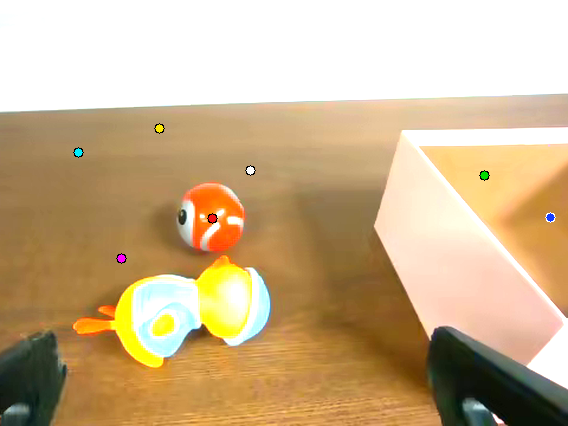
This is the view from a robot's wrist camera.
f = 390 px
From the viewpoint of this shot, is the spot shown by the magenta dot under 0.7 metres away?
yep
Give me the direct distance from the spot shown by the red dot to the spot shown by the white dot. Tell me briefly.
approx 0.16 metres
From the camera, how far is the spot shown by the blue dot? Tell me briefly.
Maybe 0.38 metres.
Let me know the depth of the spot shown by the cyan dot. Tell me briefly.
Roughly 0.47 metres from the viewpoint.
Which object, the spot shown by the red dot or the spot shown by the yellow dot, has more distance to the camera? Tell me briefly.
the spot shown by the yellow dot
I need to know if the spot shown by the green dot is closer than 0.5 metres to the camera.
yep
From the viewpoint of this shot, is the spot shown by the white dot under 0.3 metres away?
nope
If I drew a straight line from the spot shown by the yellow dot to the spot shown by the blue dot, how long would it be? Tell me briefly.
About 0.47 metres apart.
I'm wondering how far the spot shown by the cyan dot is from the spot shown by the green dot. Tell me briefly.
Approximately 0.45 metres.
